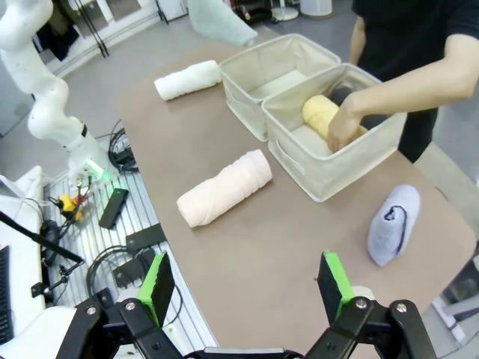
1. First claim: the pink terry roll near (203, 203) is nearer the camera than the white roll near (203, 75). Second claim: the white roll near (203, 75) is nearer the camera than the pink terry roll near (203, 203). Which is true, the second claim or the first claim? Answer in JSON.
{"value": "the first claim"}
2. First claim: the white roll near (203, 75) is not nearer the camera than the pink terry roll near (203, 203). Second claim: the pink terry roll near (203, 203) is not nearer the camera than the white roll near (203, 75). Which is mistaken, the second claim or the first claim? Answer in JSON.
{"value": "the second claim"}
